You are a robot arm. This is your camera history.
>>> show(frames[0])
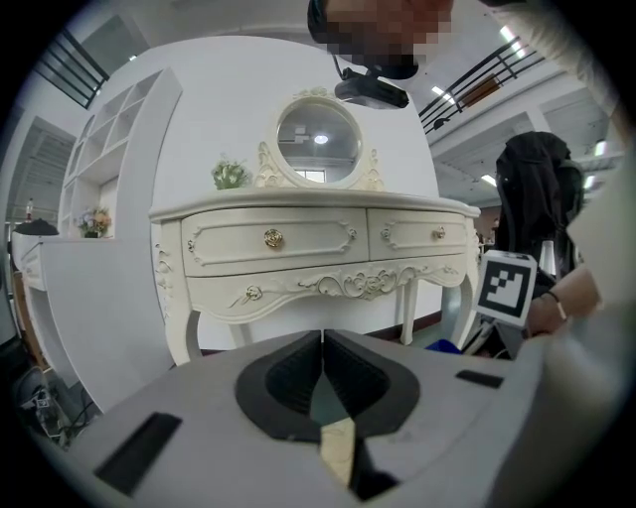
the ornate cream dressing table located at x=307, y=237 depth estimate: 11.4 in
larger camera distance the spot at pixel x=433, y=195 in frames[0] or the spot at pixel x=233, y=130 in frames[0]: the spot at pixel x=433, y=195 in frames[0]
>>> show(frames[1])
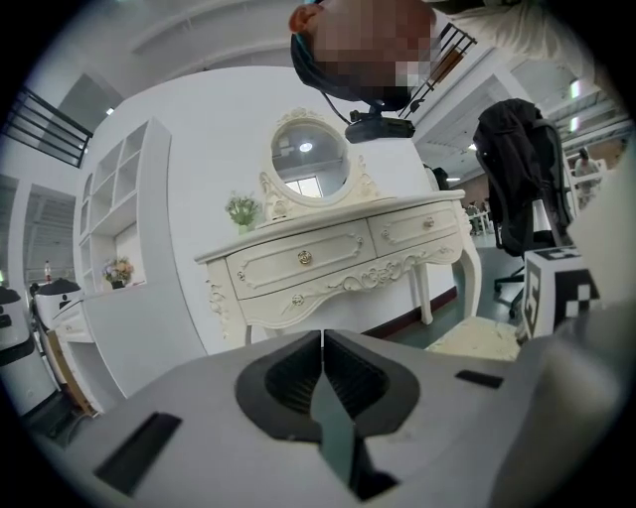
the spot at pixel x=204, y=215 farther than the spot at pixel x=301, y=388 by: 25.8 in
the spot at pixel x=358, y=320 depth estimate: 34.4 in
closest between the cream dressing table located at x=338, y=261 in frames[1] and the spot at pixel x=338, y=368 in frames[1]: the spot at pixel x=338, y=368 in frames[1]
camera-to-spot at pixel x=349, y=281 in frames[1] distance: 15.7 in
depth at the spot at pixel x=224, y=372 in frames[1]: 2.0 in
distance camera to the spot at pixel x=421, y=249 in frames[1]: 16.8 in
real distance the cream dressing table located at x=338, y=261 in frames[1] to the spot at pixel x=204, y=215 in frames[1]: 33.0 in
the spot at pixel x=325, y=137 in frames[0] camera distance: 27.8 in
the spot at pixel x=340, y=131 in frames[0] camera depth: 28.2 in
